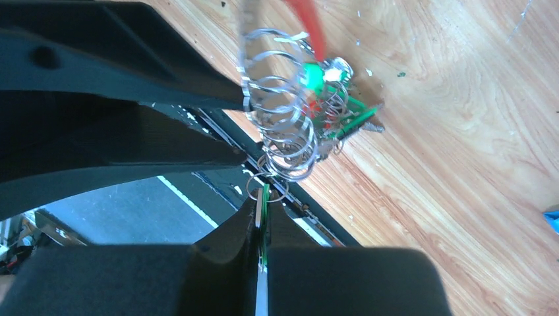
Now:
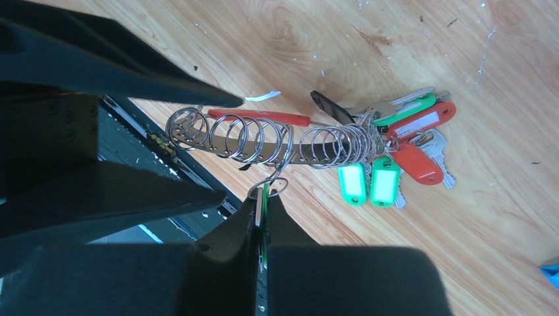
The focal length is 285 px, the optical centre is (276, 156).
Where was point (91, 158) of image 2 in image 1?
moved
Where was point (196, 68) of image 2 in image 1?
[223, 4]
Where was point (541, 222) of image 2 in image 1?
[553, 171]
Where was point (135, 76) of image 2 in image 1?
moved
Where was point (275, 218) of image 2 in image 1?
on the gripper
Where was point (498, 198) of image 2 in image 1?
[516, 147]
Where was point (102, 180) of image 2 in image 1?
moved
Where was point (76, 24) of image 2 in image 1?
moved
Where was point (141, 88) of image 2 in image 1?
moved
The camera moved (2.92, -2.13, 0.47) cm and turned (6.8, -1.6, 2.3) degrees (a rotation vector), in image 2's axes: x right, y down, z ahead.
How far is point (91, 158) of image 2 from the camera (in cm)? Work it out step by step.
Same point in image 1: it moved, so can't triangulate
Depth ≈ 15.5 cm
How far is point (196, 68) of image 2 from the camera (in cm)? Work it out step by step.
Same point in image 1: (223, 4)
Lens distortion: small
With the camera's turn undone = (223, 4) rotated by (-6.8, 1.6, -2.3) degrees = (229, 48)
Disparity in x = 229 - 196 = 33 px
Pixels from centre = 229 - 276 = -47 px
Depth = (focal length · move right - pixels from centre · move ahead) / disparity = (285 · 2.92 - (-47) · 0.47) / 33 = (832.2 - (-22.09)) / 33 = 854.29 / 33 = 25.9 cm
